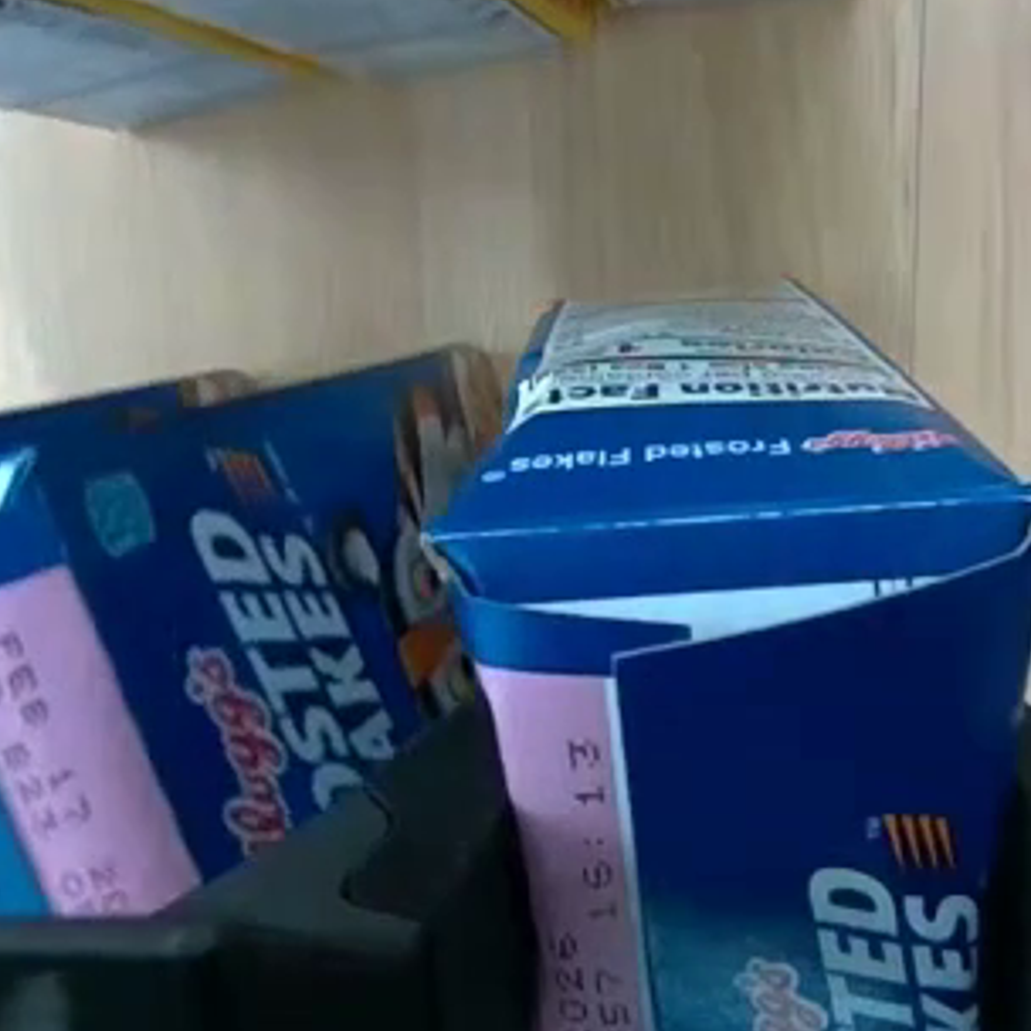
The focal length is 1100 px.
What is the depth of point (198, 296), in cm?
21.0
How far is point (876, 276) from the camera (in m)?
0.188
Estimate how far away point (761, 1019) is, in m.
0.077
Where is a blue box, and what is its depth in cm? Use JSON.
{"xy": [741, 537], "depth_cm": 6.7}
